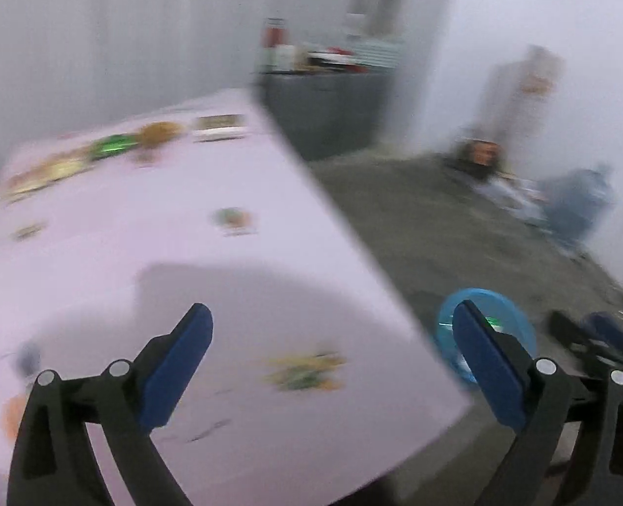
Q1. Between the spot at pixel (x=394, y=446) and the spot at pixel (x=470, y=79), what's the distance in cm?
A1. 164.4 cm

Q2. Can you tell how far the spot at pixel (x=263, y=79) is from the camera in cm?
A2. 99.1 cm

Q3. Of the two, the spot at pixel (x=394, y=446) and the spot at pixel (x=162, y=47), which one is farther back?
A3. The spot at pixel (x=162, y=47)

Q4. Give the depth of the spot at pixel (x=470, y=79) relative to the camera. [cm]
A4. 121.9 cm

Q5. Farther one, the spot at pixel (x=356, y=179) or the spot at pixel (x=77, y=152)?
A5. The spot at pixel (x=356, y=179)

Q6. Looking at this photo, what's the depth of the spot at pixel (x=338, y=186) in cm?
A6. 120.9 cm

